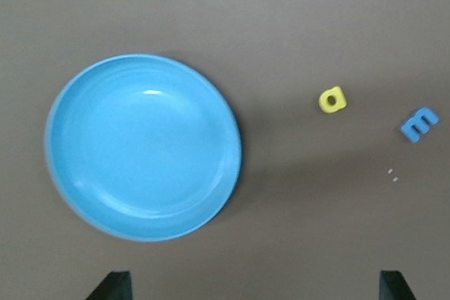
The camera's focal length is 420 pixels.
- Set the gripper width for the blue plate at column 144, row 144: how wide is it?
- Best guess: 19.9 centimetres.
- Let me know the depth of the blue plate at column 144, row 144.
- The blue plate at column 144, row 144 sits about 44.5 centimetres away.
